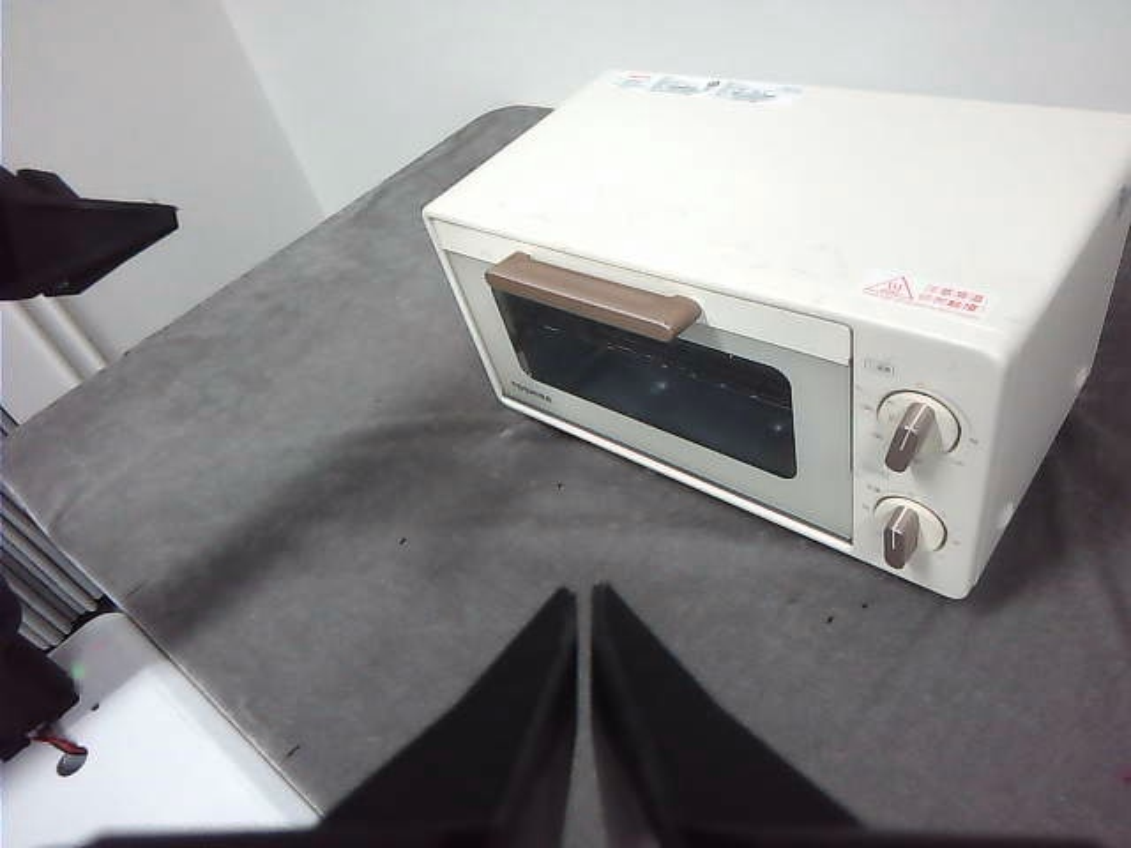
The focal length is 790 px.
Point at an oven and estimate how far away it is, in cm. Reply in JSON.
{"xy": [796, 196], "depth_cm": 42.8}
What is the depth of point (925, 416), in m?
0.352
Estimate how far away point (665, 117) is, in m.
0.528
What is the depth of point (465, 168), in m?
1.012
